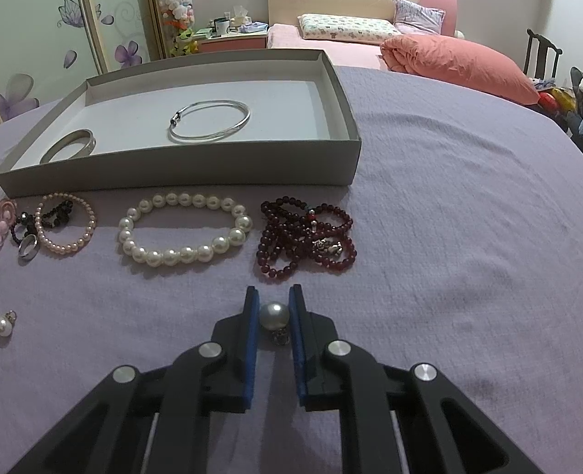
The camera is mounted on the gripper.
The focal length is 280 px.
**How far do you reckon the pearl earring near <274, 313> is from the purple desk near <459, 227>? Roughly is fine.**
13 cm

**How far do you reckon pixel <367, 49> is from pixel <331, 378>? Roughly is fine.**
169 cm

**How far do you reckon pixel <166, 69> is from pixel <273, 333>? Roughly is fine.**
33 cm

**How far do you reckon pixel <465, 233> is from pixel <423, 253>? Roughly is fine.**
4 cm

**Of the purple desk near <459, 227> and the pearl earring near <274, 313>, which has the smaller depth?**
The pearl earring

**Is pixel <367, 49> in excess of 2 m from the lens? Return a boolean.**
False

